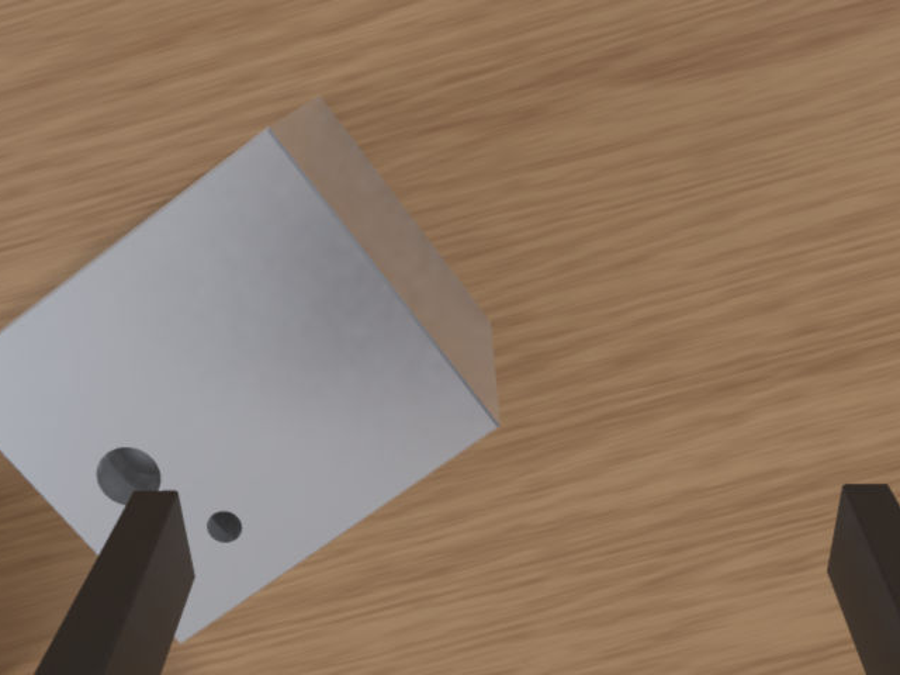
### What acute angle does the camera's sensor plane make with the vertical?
About 73 degrees

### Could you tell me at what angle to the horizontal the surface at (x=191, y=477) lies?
About 0 degrees

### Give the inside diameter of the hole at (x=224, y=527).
About 6 mm

